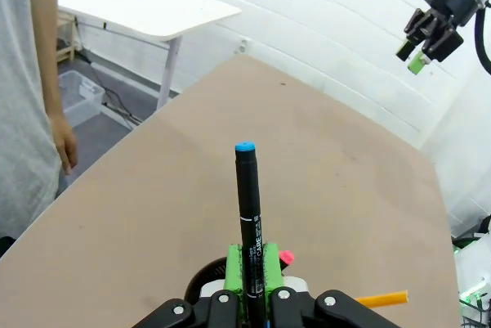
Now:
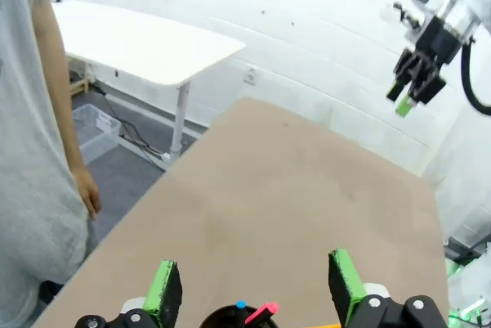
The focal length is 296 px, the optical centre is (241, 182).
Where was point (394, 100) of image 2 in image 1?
[404, 58]
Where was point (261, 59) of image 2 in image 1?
[254, 30]
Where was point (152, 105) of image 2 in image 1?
[138, 75]
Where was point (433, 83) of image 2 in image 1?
[450, 39]
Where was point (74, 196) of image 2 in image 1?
[47, 141]
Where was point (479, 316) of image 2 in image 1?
[479, 300]
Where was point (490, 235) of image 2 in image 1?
[477, 226]
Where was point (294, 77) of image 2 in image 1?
[287, 51]
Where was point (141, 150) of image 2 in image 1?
[123, 119]
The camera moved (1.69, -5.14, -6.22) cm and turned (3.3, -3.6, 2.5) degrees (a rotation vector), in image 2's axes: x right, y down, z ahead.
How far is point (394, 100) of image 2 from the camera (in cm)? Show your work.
Match in image 1: (404, 58)
Lens distortion: too large to triangulate
Estimated depth ≈ 49.0 cm
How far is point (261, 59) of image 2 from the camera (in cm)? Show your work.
Match in image 1: (254, 30)
Lens distortion: too large to triangulate
Estimated depth ≈ 164.2 cm
